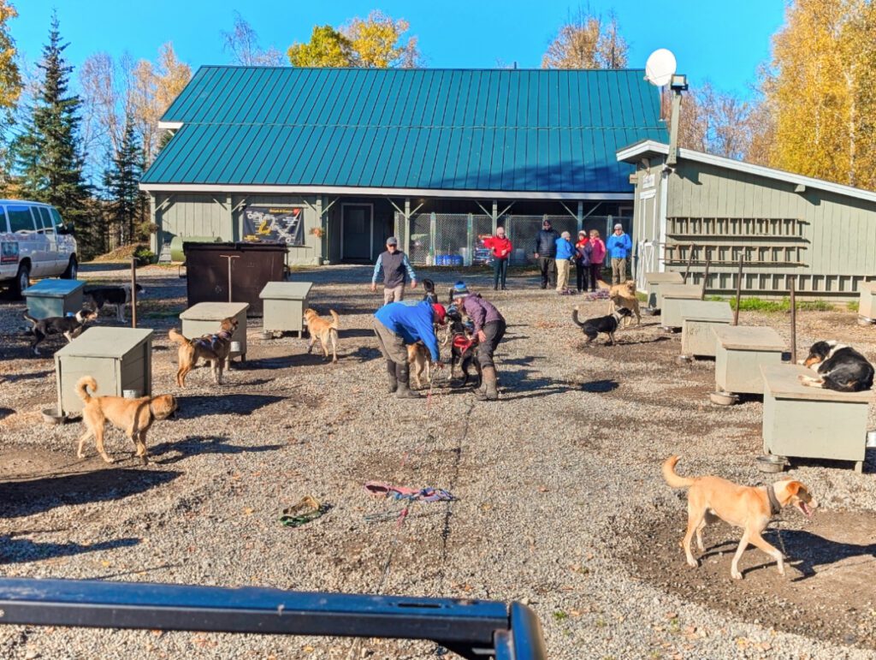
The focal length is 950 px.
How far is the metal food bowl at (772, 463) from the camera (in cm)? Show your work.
Opposite edges: (756, 464), (788, 464)
Real span ~ 29.6 cm
Span in pixels = 788 - 756 = 32 px
Depth = focal length * real span / span in pixels = 950 * 29.6 / 32 = 878.8 cm
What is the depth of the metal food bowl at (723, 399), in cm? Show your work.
Opposite edges: (709, 396), (737, 399)
Real span ~ 35.5 cm
Span in pixels = sqrt((737 - 709)**2 + (399 - 396)**2) = 28 px
Depth = focal length * real span / span in pixels = 950 * 35.5 / 28 = 1204.5 cm
